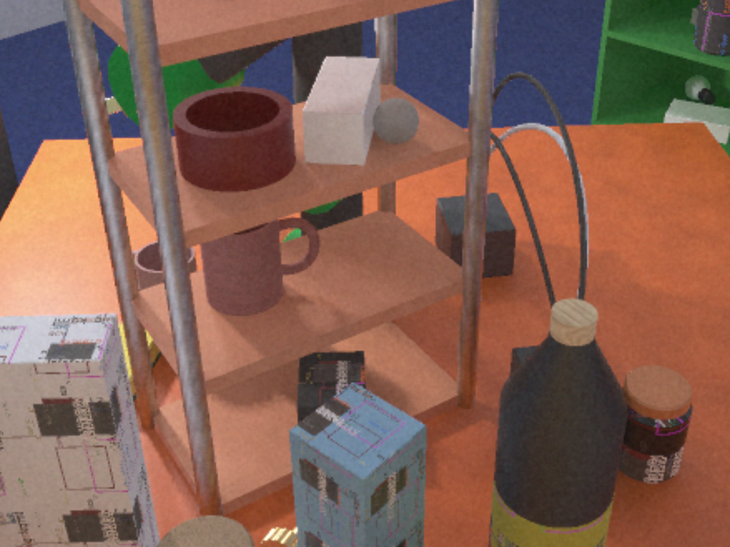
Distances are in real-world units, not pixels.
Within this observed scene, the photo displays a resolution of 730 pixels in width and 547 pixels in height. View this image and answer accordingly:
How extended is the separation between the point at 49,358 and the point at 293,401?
1.312ft

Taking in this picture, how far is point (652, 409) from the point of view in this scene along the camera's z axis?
864mm

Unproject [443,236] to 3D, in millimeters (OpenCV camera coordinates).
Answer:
(98, -46, 1202)

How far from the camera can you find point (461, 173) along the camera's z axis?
141.4cm

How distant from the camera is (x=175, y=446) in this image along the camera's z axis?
3.116 feet

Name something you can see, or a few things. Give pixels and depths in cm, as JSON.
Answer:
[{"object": "ball", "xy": [396, 120], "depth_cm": 80.3}]

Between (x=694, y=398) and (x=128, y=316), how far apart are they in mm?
583

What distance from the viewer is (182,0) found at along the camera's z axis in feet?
2.320

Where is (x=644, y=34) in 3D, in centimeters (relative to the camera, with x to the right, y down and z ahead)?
(48.5, -41.6, 163.9)

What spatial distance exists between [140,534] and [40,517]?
72 millimetres

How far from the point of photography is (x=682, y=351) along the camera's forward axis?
107.4cm

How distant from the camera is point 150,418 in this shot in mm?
982

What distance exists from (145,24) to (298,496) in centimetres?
35.3

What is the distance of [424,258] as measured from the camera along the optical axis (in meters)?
0.946

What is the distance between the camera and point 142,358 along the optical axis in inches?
36.95
